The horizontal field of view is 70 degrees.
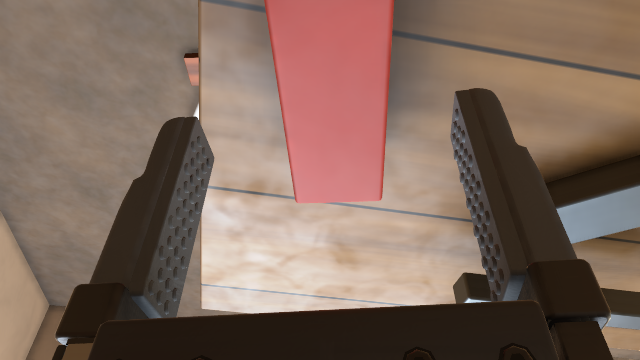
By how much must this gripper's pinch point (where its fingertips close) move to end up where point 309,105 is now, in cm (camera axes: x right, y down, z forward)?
(-0.6, -1.2, 4.0)

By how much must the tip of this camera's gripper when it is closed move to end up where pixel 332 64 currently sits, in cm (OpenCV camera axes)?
(0.3, -2.4, 2.7)

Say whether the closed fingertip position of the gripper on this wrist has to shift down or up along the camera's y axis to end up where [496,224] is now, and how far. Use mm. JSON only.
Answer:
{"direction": "down", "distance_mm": 24}

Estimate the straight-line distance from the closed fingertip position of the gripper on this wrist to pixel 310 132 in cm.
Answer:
5.0

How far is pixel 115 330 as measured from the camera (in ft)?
0.240

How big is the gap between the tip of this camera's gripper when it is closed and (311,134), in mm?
51

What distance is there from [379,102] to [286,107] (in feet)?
0.112

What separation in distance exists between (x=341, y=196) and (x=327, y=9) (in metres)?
0.089

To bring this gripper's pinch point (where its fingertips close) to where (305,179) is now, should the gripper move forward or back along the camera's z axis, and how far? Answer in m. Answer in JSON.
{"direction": "forward", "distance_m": 0.070}

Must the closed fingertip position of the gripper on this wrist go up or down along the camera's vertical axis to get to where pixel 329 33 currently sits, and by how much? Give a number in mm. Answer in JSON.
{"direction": "up", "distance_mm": 32}

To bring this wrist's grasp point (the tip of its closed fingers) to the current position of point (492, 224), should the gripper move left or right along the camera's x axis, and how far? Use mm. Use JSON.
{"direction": "right", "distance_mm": 33}

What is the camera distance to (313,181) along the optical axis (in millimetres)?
200

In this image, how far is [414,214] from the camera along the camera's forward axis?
0.272 metres

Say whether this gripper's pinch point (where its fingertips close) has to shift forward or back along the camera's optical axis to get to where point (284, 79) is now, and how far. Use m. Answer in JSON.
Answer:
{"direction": "forward", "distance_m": 0.032}

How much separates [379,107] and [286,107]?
0.113 ft

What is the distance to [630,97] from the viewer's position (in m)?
0.208

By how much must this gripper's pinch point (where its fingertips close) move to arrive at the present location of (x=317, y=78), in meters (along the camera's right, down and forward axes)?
(-0.003, -0.020, 0.031)

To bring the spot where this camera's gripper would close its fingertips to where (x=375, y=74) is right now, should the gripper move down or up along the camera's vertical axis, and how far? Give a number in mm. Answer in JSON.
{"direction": "up", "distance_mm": 21}

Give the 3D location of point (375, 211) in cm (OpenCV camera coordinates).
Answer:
(3.3, 1.9, 27.1)

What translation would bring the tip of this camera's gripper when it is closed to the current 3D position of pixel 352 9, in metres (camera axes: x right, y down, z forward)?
(0.008, -0.037, 0.012)
